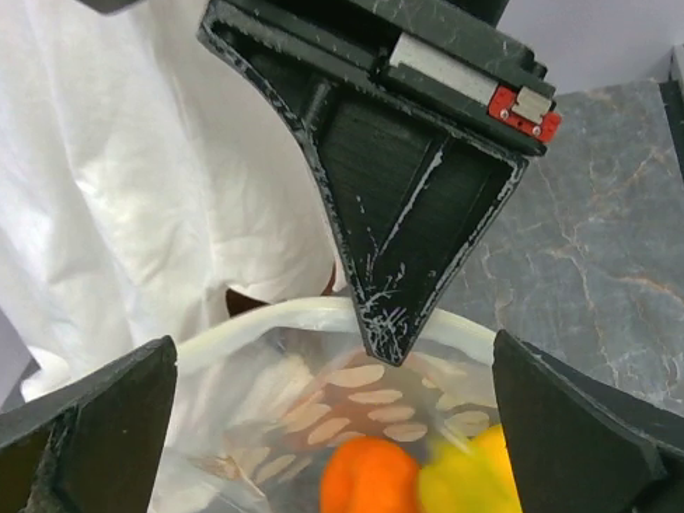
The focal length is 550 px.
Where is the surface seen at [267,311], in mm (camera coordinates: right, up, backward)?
(-29, -21, -209)

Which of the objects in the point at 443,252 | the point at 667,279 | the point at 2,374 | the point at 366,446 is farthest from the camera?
the point at 2,374

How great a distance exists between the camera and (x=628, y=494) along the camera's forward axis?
0.256 feet

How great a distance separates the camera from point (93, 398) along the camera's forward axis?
0.322 ft

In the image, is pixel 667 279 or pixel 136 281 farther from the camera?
pixel 667 279

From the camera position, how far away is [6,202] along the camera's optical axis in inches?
13.35

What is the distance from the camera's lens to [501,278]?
1.599ft

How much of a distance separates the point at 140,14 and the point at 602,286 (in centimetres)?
38.7

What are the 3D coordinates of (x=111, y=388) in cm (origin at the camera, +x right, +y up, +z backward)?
(-4.5, -2.6, -10.5)

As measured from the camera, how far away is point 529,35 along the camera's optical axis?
0.632 meters

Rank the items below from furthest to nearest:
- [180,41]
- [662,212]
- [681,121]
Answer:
[681,121]
[662,212]
[180,41]

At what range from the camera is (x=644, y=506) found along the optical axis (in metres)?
0.074

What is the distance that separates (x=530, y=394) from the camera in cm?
11.9

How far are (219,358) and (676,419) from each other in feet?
0.538

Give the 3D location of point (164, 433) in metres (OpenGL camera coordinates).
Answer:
(-0.044, -0.044, -0.135)

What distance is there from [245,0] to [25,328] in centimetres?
44.9

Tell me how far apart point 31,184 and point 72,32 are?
0.361ft

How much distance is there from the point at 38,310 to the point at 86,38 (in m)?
0.297

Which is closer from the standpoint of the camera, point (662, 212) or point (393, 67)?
point (393, 67)

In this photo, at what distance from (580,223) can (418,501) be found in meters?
0.308

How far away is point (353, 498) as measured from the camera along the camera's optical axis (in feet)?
1.022

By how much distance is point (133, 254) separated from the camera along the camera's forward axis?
0.293m

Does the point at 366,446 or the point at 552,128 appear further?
the point at 366,446
